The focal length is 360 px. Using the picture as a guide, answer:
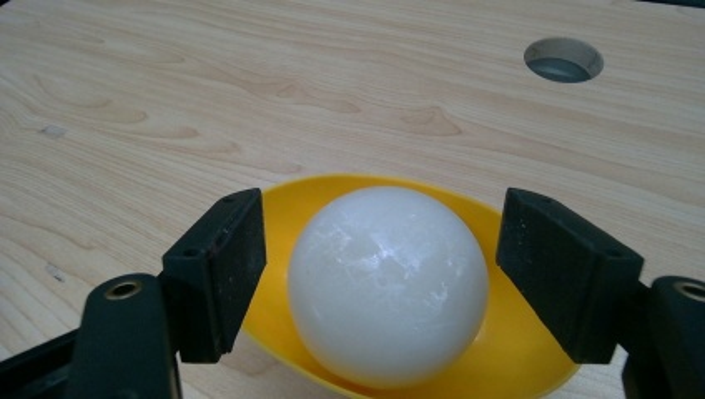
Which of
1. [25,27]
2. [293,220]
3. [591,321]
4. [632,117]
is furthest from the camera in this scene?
[25,27]

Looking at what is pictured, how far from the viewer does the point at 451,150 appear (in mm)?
216

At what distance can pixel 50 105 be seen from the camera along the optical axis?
28.2 centimetres

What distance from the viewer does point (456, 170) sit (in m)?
0.208

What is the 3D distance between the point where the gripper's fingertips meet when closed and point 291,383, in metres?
0.090

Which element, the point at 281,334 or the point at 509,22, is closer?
the point at 281,334

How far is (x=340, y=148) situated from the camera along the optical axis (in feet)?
0.740

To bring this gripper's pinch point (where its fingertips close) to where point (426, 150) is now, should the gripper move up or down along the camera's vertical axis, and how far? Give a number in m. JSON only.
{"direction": "up", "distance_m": 0.039}

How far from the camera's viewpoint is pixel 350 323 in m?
0.105

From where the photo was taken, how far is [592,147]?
207 mm

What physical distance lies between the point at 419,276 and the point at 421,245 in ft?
0.033

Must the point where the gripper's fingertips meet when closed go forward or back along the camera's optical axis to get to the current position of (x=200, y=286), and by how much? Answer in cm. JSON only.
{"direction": "back", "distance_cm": 4.3}

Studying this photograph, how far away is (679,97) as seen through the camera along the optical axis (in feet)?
0.727

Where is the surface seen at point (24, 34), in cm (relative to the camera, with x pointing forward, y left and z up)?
(34.7, 31.6, 16.1)

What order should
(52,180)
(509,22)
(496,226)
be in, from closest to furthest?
1. (496,226)
2. (52,180)
3. (509,22)

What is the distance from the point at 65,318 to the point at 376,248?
17.6cm

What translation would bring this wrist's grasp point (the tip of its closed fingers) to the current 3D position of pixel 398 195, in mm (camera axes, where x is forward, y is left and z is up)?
(13, -7, 10)

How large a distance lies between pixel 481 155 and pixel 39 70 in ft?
1.220

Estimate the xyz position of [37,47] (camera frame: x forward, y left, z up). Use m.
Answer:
(0.332, 0.290, 0.142)

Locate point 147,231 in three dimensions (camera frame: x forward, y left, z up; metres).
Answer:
(0.207, 0.117, -0.018)

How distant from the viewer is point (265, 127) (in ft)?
0.797

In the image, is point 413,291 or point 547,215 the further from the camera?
point 413,291

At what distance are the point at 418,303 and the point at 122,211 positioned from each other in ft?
0.641

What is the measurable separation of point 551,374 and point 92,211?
0.818 feet

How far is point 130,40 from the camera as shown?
323mm

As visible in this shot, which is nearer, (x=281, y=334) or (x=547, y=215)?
(x=547, y=215)

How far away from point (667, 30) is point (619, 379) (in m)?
0.253
